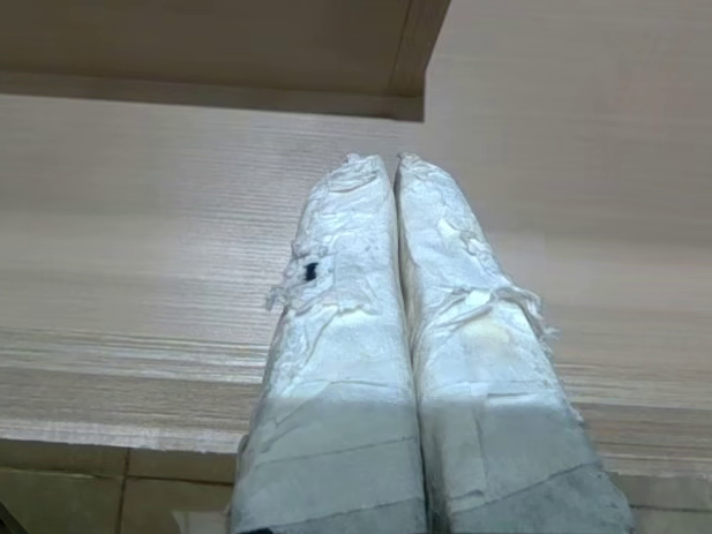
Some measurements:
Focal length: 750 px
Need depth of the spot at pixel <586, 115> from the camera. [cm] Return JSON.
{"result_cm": 45.1}

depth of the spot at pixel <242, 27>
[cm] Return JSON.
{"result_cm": 37.2}

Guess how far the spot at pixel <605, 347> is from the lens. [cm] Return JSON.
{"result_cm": 42.6}

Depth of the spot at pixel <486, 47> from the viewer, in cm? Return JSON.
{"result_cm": 45.5}

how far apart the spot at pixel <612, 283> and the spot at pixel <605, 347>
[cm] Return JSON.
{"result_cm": 3.7}

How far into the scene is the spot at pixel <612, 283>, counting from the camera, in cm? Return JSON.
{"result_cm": 43.1}

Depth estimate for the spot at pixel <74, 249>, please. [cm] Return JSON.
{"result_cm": 41.2}

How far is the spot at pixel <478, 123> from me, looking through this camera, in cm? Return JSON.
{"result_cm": 44.5}

